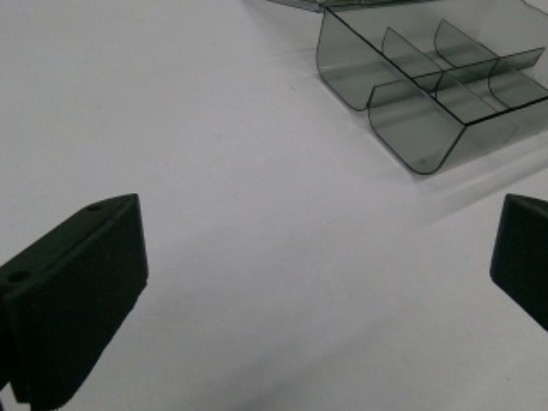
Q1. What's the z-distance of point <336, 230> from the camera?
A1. 179 mm

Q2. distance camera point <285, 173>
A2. 198 mm

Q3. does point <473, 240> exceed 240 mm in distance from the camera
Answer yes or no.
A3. no

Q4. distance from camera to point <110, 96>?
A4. 217 mm

